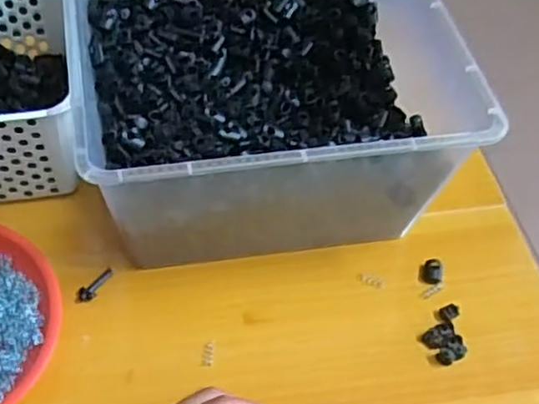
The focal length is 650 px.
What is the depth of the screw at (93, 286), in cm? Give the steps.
Opposite edges: (75, 300), (113, 273)
Real size ≈ 3.8 cm
Size in pixels = √((113 - 75)² + (300 - 273)²) = 47 px
Distance = focal length × real size / size in pixels = 650 × 3.8 / 47 = 52.6 cm
